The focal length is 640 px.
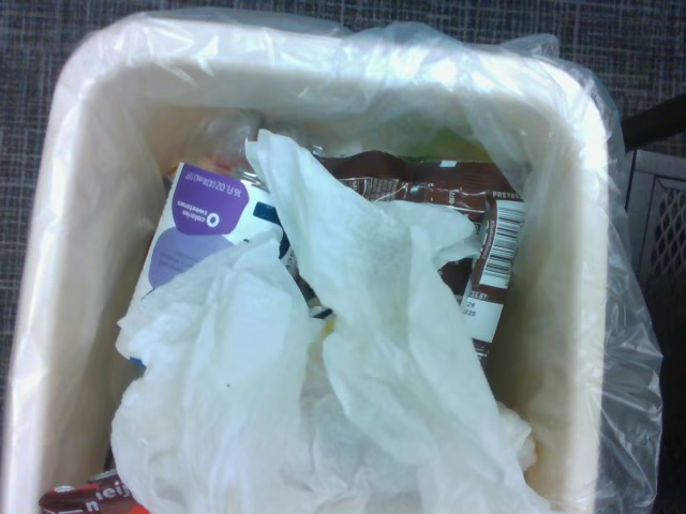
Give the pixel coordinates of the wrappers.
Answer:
[473,251]

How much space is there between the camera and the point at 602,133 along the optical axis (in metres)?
0.300

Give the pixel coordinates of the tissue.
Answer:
(374,321)
